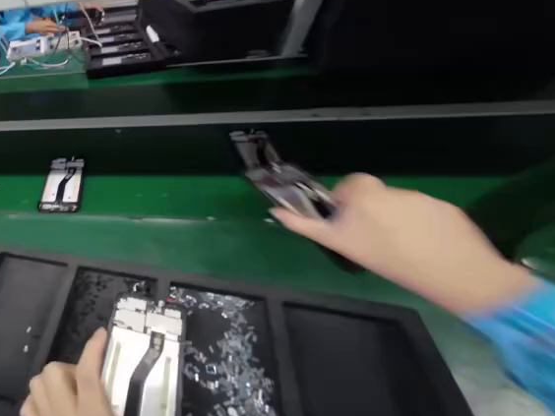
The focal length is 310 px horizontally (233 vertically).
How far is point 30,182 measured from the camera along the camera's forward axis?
1.631ft

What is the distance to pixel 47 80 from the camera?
71.9 cm

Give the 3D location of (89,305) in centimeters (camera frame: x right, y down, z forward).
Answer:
(-20.0, 17.1, 37.8)

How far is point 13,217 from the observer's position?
1.345ft

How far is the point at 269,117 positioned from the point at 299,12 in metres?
0.371

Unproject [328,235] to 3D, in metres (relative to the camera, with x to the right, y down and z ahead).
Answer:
(0.039, 0.030, 0.366)

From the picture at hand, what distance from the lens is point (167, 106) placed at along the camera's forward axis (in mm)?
1129

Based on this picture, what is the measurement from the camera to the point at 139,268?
41.5 cm

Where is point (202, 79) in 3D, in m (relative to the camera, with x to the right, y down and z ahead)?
(-0.154, -0.492, 0.943)

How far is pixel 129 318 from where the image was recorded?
35.2cm

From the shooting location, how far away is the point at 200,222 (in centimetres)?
52.3

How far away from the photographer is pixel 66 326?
35.6cm

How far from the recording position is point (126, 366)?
32.6 centimetres
